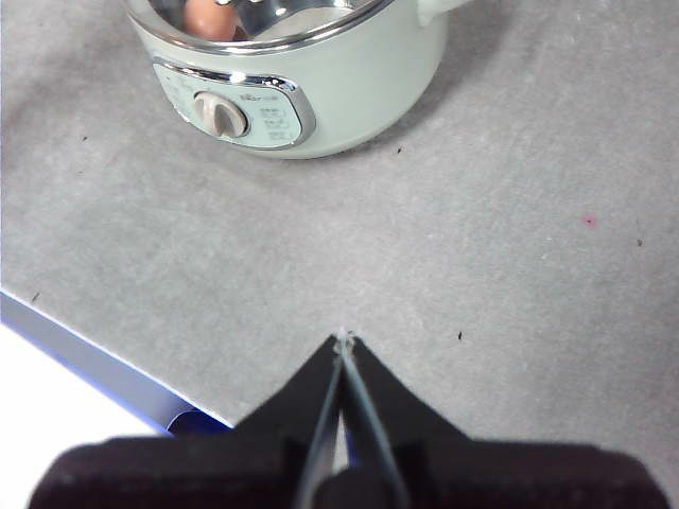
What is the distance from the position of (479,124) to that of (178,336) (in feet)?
0.985

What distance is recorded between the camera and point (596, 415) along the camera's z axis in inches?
12.29

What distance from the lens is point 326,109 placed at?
34.1 cm

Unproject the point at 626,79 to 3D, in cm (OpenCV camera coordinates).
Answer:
(23.3, -14.6, 40.1)

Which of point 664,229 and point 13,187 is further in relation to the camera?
point 13,187

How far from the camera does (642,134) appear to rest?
380 mm

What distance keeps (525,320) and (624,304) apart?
0.221 feet

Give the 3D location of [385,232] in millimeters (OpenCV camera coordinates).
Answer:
(30, -16, 382)

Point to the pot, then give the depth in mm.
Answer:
(350,95), 338 mm

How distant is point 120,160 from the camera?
1.458 feet

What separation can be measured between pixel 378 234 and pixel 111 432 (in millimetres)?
249

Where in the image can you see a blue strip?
(96, 355)

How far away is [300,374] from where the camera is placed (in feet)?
0.338

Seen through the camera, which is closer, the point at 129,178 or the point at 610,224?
the point at 610,224

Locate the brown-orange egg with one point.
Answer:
(207, 13)

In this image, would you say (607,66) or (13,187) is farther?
(13,187)

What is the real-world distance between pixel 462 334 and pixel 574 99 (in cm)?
22.3

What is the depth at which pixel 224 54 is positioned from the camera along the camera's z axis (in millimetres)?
299

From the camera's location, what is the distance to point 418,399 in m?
0.095

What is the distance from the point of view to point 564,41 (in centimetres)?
42.4
